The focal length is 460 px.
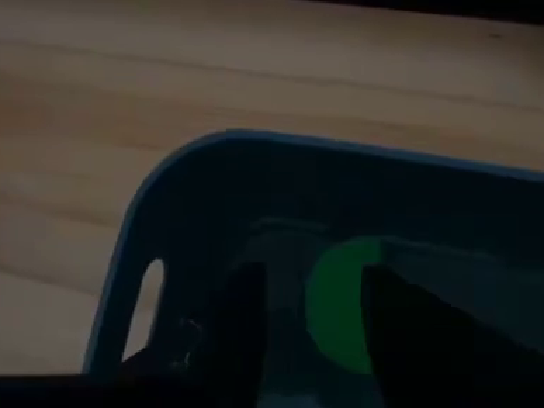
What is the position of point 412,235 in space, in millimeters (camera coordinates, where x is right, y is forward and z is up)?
(46, 151, -10)

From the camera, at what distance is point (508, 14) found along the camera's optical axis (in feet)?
0.544

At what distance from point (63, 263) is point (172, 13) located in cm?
11.2

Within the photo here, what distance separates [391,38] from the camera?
17.5cm

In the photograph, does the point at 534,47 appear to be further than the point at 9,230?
No

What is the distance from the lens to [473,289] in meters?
0.148

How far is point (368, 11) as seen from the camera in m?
0.178

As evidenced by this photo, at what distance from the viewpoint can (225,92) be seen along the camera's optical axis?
182 mm

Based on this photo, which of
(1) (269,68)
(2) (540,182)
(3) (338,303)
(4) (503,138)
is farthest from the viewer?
(1) (269,68)

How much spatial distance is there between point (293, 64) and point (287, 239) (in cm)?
7.0

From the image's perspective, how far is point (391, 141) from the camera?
16.7cm

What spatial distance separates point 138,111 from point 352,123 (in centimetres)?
8.7

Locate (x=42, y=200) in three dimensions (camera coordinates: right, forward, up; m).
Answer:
(-0.094, 0.187, 0.001)

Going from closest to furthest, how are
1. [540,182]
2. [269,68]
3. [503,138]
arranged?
1. [540,182]
2. [503,138]
3. [269,68]

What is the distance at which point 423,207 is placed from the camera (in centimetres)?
13.2

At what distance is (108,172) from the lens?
7.26 inches

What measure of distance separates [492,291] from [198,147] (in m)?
0.105

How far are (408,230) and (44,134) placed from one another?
152 millimetres

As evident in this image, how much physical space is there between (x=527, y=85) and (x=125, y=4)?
166mm

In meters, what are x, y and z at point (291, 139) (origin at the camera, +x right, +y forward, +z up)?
(0.005, 0.114, 0.016)

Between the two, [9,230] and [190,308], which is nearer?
[190,308]

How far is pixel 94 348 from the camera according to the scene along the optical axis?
10.8 cm
